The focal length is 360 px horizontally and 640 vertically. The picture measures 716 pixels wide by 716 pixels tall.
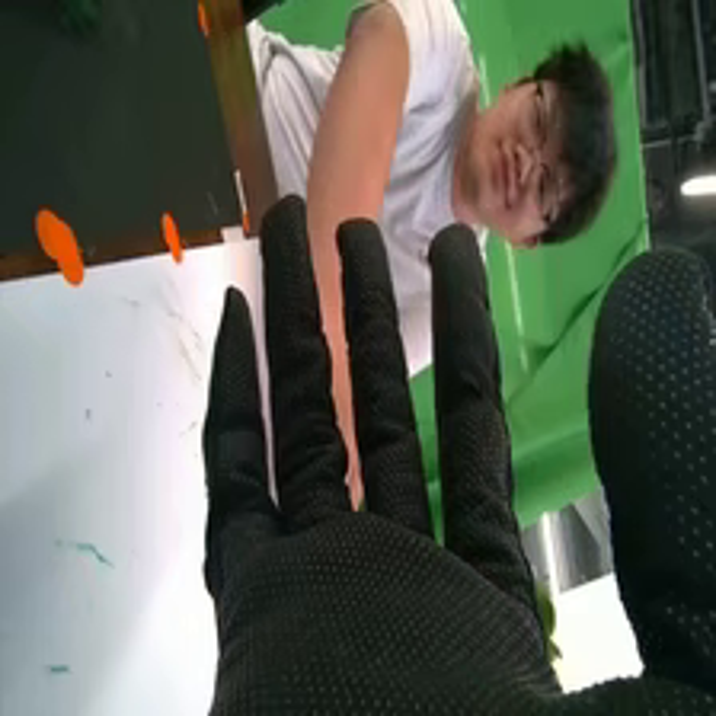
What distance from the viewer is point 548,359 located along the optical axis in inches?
49.65

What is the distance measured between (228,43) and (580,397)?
1.275 metres

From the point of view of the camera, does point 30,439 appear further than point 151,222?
No

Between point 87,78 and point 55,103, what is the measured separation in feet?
0.083

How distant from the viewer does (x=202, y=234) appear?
0.272 metres

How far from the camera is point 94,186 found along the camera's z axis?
18.3cm

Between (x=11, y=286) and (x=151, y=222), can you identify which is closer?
(x=11, y=286)

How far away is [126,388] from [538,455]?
4.381 ft

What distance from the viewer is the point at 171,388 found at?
21.4cm

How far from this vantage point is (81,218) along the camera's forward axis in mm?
173

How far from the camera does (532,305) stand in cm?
126.7

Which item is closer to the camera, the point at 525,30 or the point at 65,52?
the point at 65,52

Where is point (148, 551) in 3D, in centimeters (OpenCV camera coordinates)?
(-10.7, 5.5, 18.0)

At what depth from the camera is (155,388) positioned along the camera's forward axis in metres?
0.202

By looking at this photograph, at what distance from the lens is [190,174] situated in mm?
269

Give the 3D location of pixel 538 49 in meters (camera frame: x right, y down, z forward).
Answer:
(0.587, -0.570, 1.187)

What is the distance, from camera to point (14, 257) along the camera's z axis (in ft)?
0.465

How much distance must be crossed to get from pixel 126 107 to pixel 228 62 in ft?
0.573

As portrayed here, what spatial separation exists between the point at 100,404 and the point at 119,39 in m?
0.133

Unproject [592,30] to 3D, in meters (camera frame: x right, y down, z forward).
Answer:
(0.749, -0.592, 1.157)

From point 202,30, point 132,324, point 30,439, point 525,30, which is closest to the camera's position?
point 30,439

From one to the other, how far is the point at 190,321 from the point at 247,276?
0.313 feet

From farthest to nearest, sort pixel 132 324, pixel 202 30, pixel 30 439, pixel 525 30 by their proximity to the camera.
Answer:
pixel 525 30 → pixel 202 30 → pixel 132 324 → pixel 30 439
